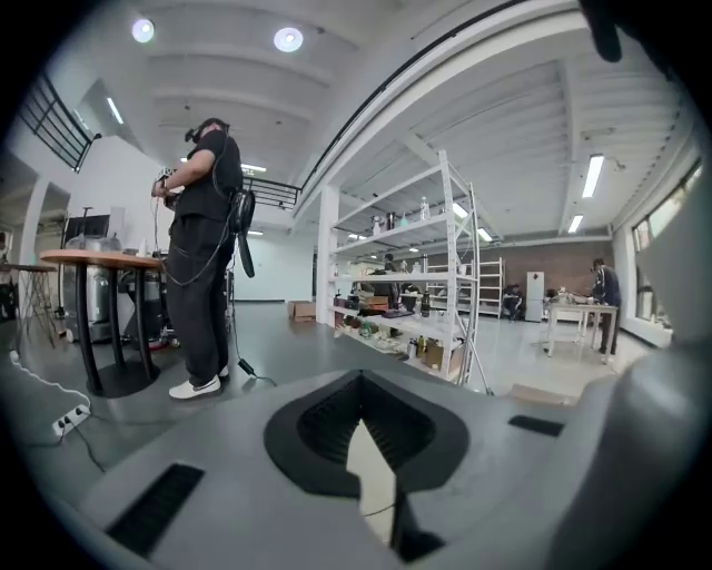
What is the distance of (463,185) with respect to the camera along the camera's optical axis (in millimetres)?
1353

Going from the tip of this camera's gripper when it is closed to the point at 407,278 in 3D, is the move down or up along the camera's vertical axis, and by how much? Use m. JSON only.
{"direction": "up", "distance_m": 0.122}

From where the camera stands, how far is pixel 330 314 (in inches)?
103.25

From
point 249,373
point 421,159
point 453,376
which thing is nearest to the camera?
point 249,373

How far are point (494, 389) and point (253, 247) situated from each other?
20.391 feet

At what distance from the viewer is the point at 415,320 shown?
5.193ft

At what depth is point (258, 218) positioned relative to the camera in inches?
156.00

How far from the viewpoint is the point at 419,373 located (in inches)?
43.33

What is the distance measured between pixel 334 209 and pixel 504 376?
10.914 feet

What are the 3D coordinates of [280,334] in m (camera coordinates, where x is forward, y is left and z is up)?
(1.936, 0.966, -0.589)

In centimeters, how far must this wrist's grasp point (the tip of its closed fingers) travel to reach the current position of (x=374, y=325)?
247.6

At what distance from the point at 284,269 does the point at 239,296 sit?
5.386 feet

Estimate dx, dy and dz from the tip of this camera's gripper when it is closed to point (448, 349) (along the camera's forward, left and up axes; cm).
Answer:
(93.3, -61.6, -37.5)

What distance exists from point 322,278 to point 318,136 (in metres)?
4.853

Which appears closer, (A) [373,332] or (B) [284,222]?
(A) [373,332]

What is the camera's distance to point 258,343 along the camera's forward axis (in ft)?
5.168

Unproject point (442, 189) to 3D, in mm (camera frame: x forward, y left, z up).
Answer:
(1354, -785, 918)

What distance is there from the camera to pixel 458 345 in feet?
4.201

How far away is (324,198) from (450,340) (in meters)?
2.749

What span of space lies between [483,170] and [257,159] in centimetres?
714.2

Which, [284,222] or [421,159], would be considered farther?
[284,222]

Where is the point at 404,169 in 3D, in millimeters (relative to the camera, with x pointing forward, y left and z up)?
(2398, -756, 1948)

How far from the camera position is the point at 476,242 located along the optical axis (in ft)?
4.437

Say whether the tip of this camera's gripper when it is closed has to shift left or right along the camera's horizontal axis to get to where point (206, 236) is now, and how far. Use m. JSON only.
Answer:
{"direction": "left", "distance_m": 0.735}

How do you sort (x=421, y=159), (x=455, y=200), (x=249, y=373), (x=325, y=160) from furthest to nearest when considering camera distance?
(x=325, y=160)
(x=421, y=159)
(x=455, y=200)
(x=249, y=373)

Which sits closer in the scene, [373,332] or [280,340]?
[280,340]

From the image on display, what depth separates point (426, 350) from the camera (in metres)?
1.486
